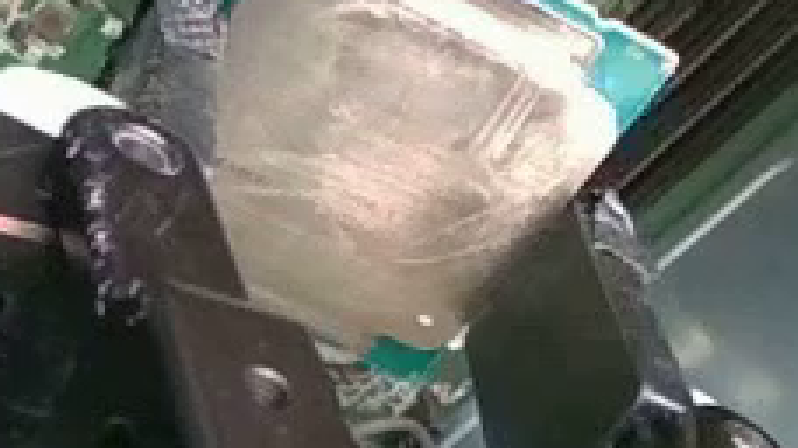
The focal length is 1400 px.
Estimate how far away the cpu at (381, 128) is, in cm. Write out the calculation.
Actual size ≈ 4.0 cm
Opposite edges: (221, 40), (543, 218)
Size in pixels = sqrt((543 - 221)^2 + (218 - 40)^2) = 368 px
Distance = focal length * actual size / size in pixels = 1400 * 4.0 / 368 = 15.2 cm
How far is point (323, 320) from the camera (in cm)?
16.0
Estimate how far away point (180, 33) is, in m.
0.135
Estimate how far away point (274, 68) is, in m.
0.140
